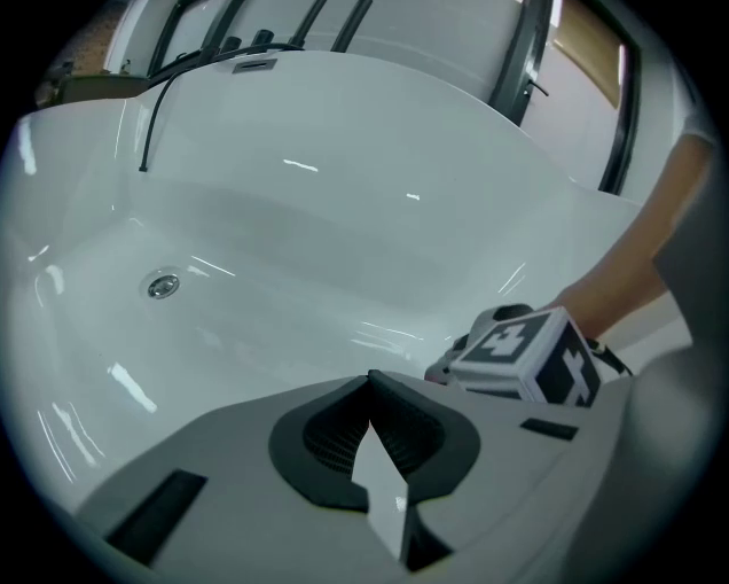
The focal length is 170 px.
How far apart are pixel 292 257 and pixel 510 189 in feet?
1.246

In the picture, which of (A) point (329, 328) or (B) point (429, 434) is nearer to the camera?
(B) point (429, 434)

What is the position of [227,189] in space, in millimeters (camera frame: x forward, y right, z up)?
(234, -243, 181)

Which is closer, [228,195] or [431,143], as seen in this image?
[431,143]

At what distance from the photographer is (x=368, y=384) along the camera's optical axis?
0.099 metres

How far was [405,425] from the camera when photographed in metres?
0.072

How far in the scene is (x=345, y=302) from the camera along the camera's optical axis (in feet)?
0.947

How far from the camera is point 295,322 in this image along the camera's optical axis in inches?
11.03

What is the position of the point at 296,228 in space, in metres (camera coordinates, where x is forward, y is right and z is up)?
(0.256, -0.108, 0.100)

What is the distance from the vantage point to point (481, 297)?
28.5 cm

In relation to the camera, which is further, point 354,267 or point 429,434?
point 354,267

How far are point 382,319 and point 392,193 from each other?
203 millimetres

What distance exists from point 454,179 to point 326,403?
30.5cm

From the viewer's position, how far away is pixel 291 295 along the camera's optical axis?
0.914ft

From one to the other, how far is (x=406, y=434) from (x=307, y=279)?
0.836 ft

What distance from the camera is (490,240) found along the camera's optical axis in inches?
9.67

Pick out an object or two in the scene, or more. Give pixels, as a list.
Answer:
- drain (162, 283)

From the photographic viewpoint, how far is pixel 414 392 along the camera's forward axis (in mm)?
78
